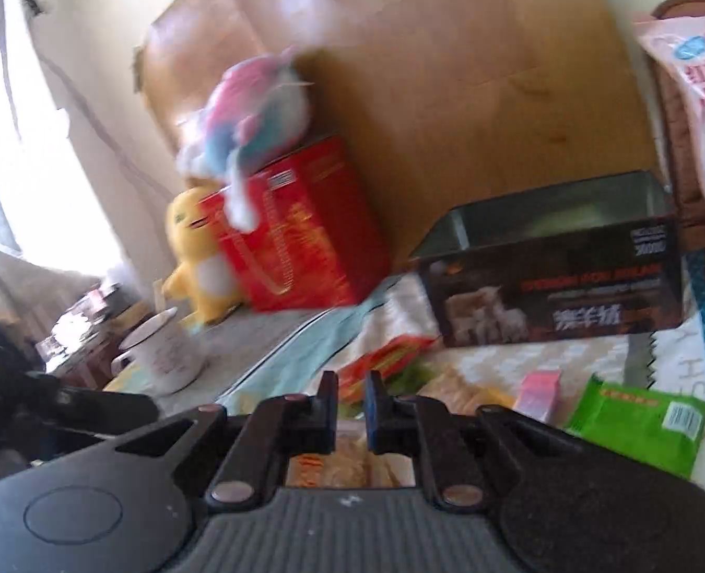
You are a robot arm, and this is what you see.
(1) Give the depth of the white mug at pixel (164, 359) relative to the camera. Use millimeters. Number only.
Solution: 442
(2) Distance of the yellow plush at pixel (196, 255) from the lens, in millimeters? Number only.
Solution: 573
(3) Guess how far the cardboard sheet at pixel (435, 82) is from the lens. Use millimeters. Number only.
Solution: 367
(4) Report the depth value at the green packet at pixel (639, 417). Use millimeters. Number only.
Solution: 144
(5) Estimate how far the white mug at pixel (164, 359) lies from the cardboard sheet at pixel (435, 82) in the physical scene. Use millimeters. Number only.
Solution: 453
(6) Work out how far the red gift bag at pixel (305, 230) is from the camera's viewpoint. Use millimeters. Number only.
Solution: 448
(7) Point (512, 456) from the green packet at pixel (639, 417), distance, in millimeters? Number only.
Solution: 139
